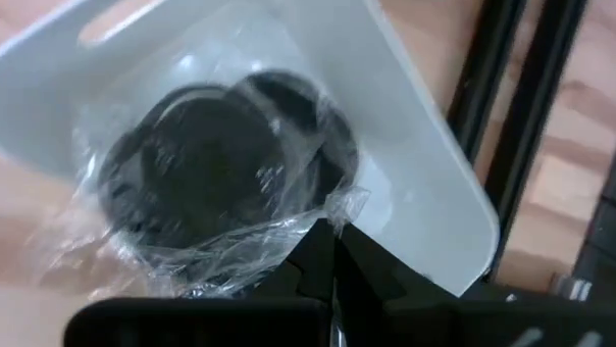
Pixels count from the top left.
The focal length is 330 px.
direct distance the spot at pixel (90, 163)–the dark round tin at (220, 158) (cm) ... 7.4
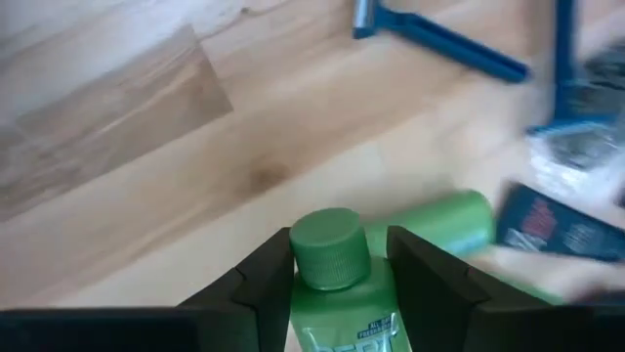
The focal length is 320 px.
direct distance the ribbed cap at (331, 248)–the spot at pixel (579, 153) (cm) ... 23.5
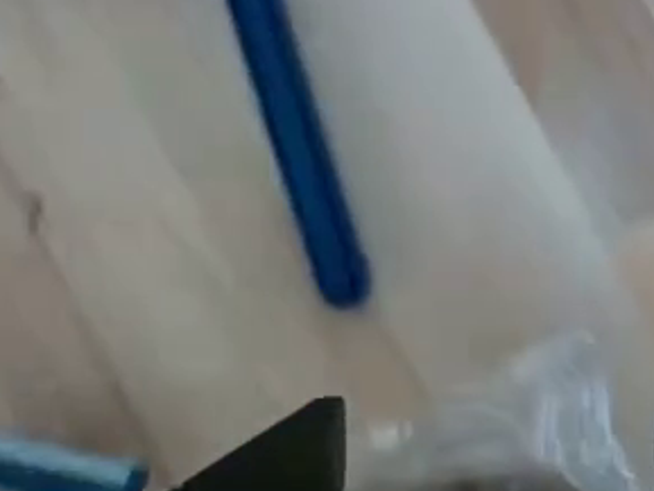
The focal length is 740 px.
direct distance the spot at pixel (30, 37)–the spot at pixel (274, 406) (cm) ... 8.9
